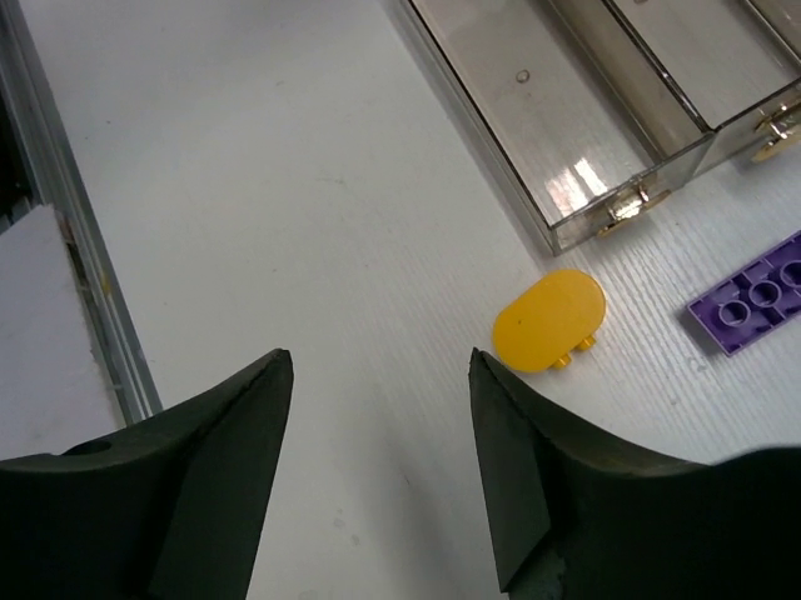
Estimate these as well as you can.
<question>Give the distance from the end effector fingertips to the purple lego. [centimetres] Round it. Just the number.</question>
<answer>20</answer>
